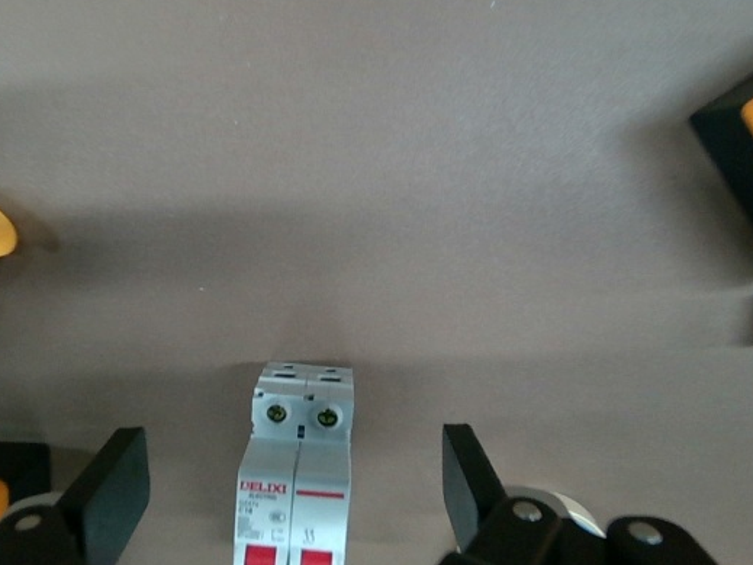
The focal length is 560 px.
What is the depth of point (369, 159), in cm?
23.2
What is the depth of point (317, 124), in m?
0.232
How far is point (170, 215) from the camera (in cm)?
23.8
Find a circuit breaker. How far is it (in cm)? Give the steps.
Location: (301, 474)
Opposite edges: (238, 471), (350, 474)
Size in pixels = sqrt((350 - 238)^2 + (474 - 471)^2) = 112 px
Actual size: about 3.6 cm
Distance = focal length * actual size / size in pixels = 560 * 3.6 / 112 = 18.0 cm
